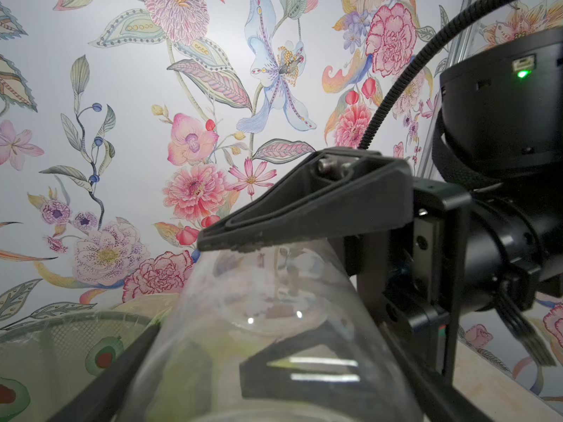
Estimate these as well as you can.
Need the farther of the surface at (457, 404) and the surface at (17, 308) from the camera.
surface at (17, 308)
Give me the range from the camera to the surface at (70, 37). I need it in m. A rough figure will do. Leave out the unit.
0.31
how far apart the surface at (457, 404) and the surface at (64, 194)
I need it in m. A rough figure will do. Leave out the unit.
0.50
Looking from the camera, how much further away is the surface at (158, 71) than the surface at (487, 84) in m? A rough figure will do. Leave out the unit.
0.26
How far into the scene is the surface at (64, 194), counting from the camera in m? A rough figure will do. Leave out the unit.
0.36
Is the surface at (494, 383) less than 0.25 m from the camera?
no
